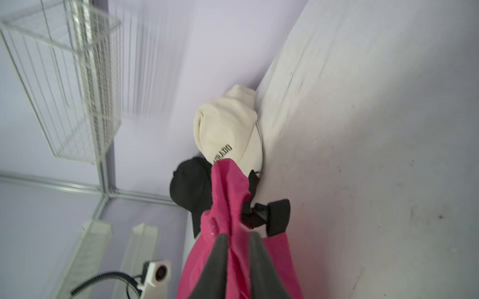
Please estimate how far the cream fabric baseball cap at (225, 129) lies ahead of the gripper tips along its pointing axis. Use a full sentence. Measured along the approach axis, the fingertips are short of the cream fabric baseball cap at (225, 129) by 10.7 inches.
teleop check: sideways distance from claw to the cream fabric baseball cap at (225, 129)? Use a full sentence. The left/right displacement of the cream fabric baseball cap at (225, 129) relative to the tool tip is 1.1 inches left.
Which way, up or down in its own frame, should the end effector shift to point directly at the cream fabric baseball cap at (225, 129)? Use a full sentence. To aim directly at the cream fabric baseball cap at (225, 129), the end effector must shift, in its own frame, down.
